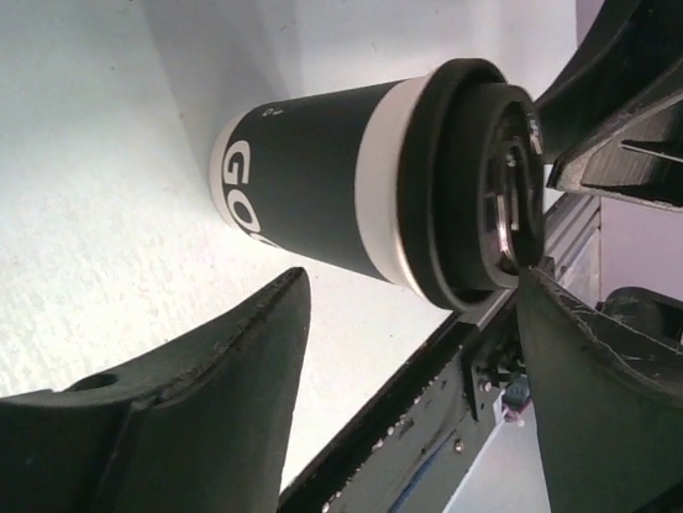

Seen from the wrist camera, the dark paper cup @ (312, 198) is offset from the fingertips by 35 mm left.
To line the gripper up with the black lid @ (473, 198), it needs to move 18 mm right.
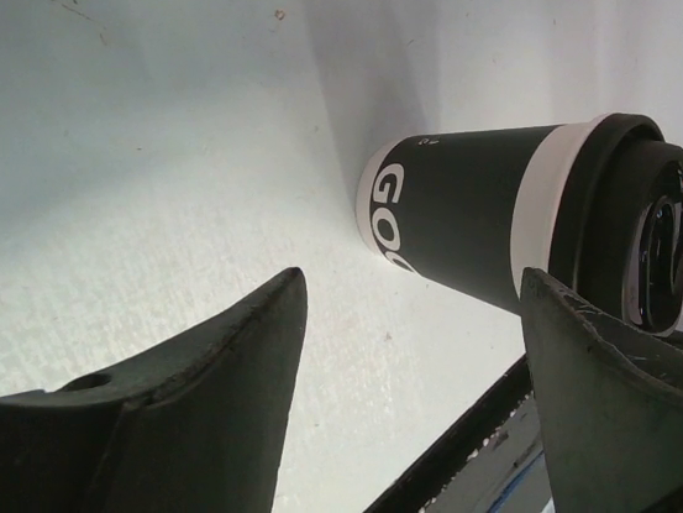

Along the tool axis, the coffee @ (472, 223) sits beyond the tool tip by 38 mm.
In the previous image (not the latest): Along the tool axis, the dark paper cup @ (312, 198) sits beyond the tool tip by 40 mm.
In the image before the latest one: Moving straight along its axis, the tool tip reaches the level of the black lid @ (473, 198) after 22 mm.
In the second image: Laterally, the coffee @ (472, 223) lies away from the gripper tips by 21 mm right.
